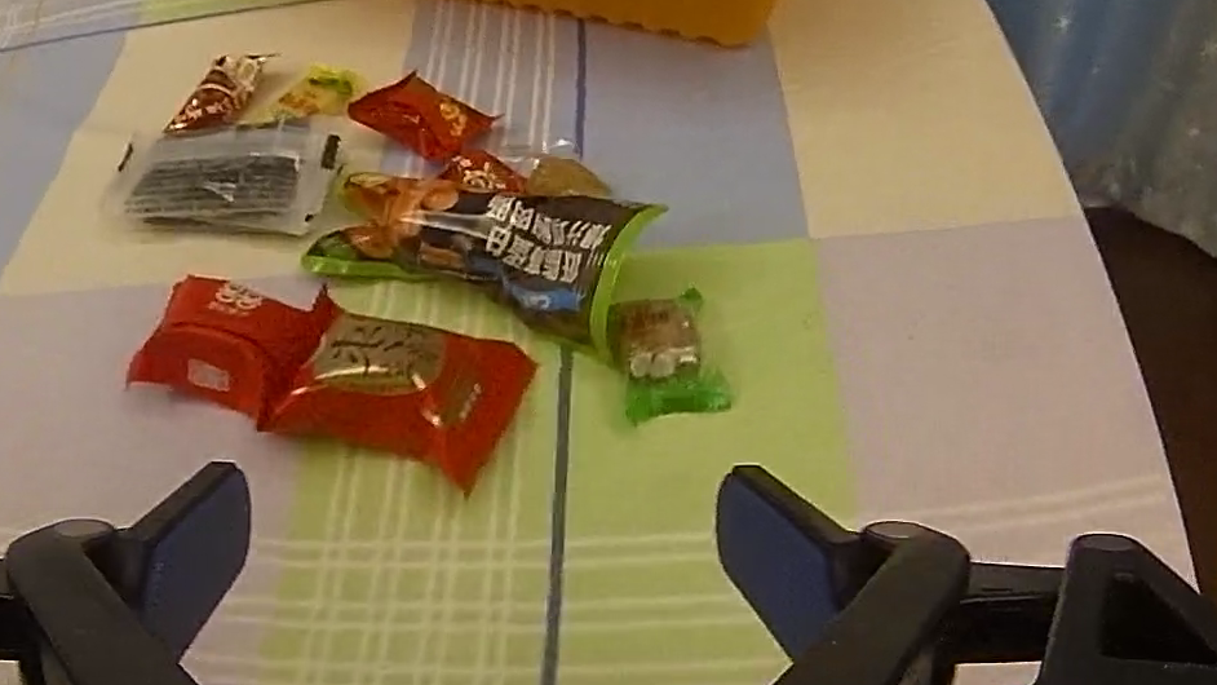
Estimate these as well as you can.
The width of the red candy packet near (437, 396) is 1.4 inches.
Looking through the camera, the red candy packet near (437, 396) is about 9.7 inches away.
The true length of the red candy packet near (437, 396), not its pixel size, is 2.3 inches.
